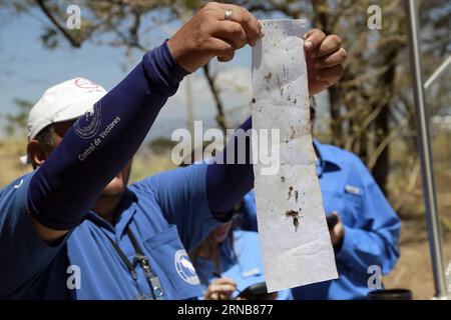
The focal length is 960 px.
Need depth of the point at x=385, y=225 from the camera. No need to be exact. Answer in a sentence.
Looking through the camera, the point at x=385, y=225 is about 3.3 m away.
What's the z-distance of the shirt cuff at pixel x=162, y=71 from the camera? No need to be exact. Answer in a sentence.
The z-distance from the camera to the shirt cuff at pixel x=162, y=71 is 1.8 m.
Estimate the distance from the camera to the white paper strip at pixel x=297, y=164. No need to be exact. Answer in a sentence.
In this image, the depth of the white paper strip at pixel x=297, y=164 is roughly 1.9 m.
